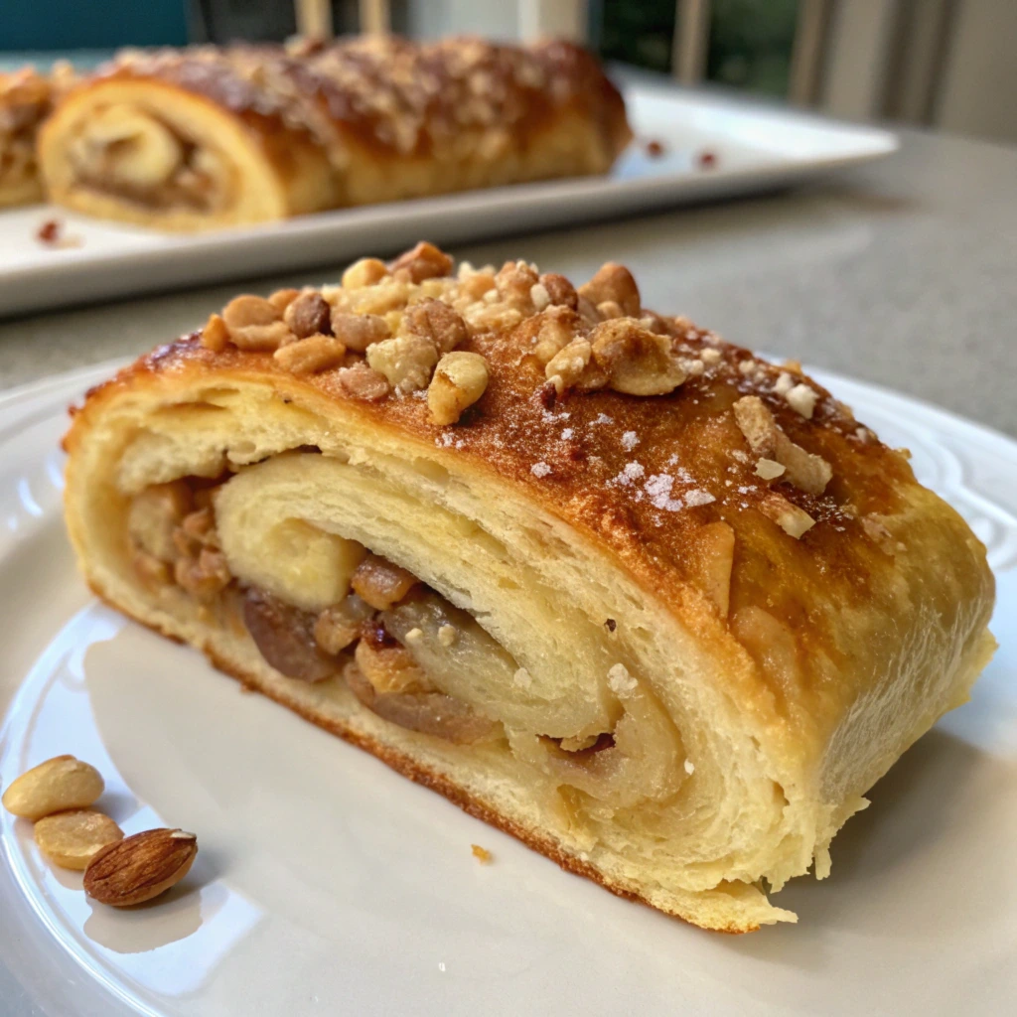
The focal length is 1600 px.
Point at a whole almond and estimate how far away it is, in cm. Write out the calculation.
Pixel: (139, 866)
Endpoints: (84, 891), (197, 842)
Span in the image = sqrt((197 - 84)**2 + (891 - 842)**2) = 123 px
Actual span ~ 2.0 cm
Depth = focal length * actual span / span in the image = 1600 * 2.0 / 123 = 26.0 cm
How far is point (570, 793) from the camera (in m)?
0.284
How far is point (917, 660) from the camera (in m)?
0.268
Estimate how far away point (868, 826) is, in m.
0.275
